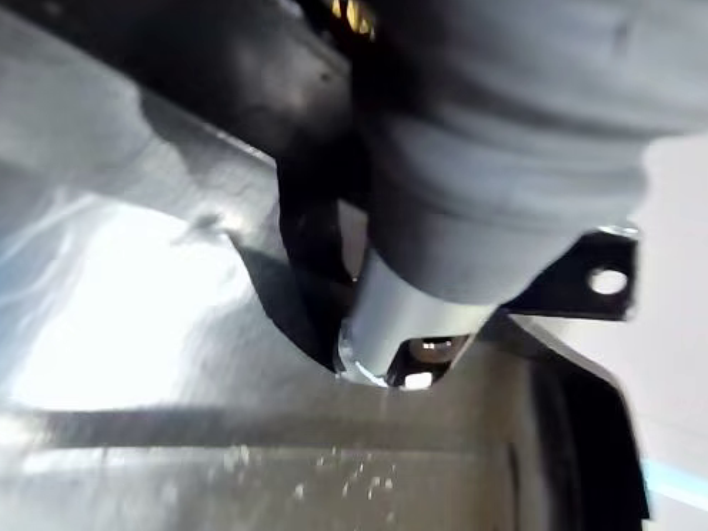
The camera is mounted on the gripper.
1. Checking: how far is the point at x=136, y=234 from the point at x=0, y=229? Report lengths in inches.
0.9
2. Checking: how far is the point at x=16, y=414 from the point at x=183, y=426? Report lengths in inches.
1.3
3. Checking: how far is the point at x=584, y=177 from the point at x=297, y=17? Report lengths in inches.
2.1
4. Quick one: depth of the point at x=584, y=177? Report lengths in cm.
5.9
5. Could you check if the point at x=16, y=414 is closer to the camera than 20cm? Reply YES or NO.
YES
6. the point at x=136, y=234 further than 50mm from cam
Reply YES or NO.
YES
